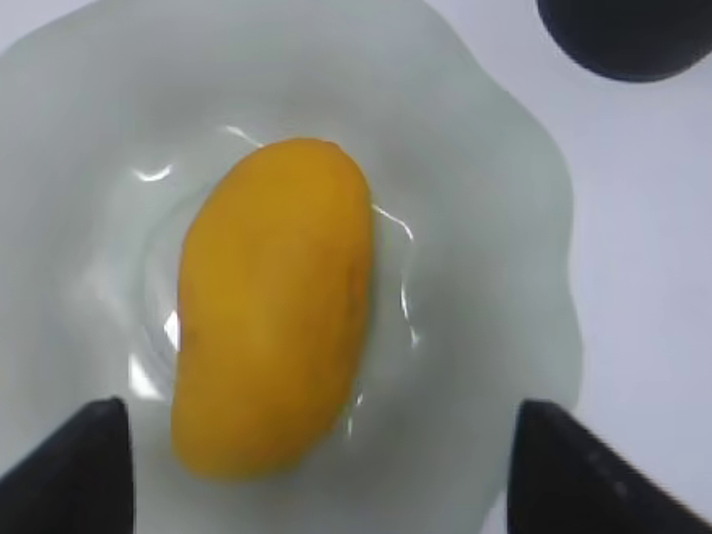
With the gripper as reference, the ruffled pale green plate seen at <26, 194> sits to the left.
In the gripper's forward direction, the gap from the tips to the ruffled pale green plate seen at <26, 194> measures 15.8 centimetres.
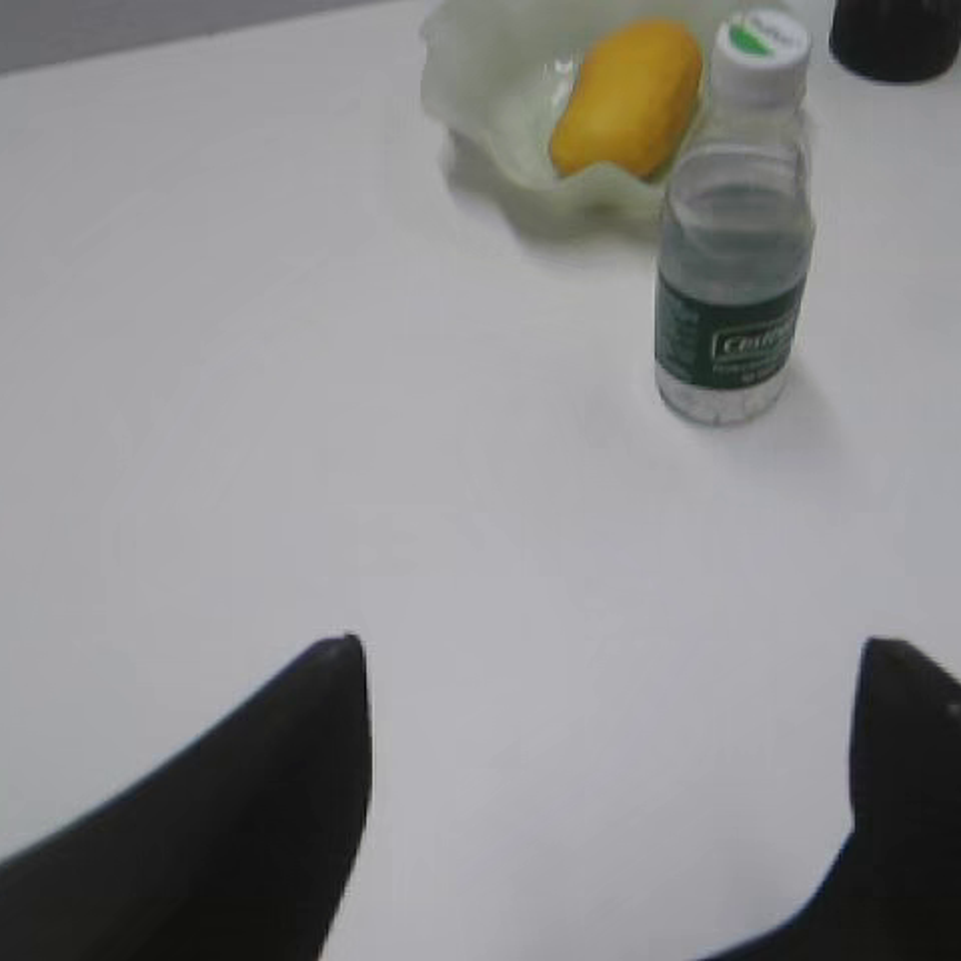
With the gripper as reference, the bottle sits to the right.
In the gripper's forward direction, the gap from the tips to the bottle measures 25.7 centimetres.
